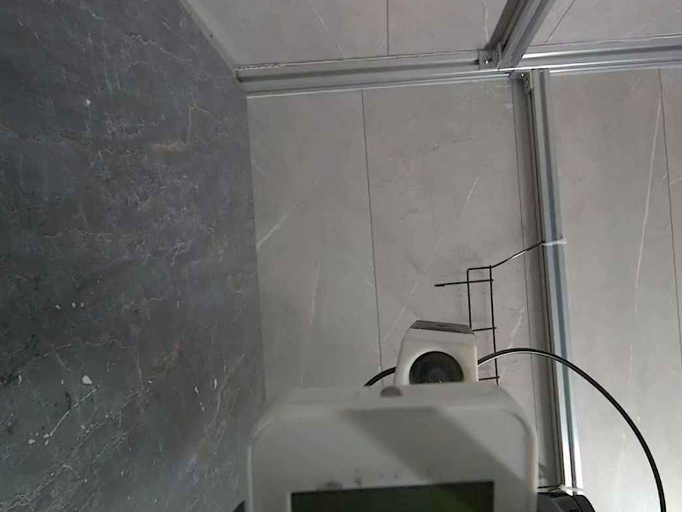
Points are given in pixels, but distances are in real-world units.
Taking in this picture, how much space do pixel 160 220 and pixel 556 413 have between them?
0.633 metres

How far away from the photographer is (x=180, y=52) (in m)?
0.497

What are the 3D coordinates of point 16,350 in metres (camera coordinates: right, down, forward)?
(-0.171, 0.048, 0.259)

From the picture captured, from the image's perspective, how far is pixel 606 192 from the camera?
70.4cm

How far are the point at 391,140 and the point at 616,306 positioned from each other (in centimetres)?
46.5

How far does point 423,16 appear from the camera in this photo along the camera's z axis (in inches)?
24.08

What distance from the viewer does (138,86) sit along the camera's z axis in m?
0.409

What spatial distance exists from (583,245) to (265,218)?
53.7 cm

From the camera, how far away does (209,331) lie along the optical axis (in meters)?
0.508

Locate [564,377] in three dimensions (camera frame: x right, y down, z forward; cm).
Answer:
(36.4, 18.4, 66.6)

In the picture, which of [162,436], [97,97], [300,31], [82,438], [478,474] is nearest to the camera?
[478,474]

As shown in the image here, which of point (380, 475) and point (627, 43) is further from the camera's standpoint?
point (627, 43)

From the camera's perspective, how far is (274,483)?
7.8cm

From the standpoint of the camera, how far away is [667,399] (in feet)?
2.218

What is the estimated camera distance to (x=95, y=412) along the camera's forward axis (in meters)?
0.315

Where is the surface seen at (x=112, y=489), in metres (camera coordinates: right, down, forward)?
(-0.156, 0.152, 0.324)

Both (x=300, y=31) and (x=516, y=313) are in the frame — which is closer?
(x=300, y=31)

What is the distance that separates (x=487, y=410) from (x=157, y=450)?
37.7cm

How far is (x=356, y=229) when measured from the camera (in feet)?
2.471

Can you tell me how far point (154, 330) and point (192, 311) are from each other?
0.077 meters

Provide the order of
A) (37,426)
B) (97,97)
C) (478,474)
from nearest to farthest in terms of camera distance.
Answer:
1. (478,474)
2. (37,426)
3. (97,97)

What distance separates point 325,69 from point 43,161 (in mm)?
525

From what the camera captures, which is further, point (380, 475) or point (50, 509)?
point (50, 509)
